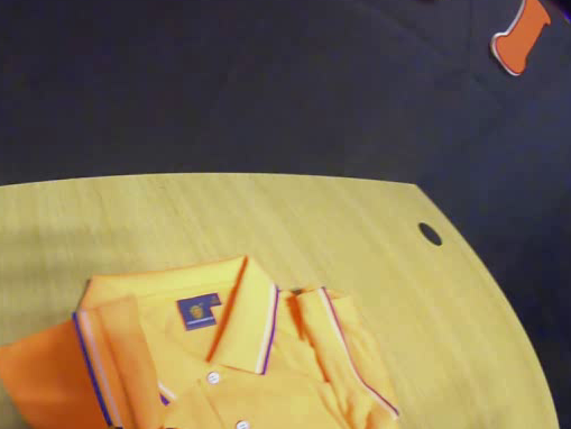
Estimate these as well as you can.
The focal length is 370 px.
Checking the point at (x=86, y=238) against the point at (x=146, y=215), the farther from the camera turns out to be the point at (x=146, y=215).
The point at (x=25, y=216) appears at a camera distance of 29 centimeters.
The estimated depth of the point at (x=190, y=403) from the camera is 22 centimeters.
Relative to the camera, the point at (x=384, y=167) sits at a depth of 62 centimeters.
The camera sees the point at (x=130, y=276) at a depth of 28 centimeters.
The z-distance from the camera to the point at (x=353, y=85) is 42 centimeters.
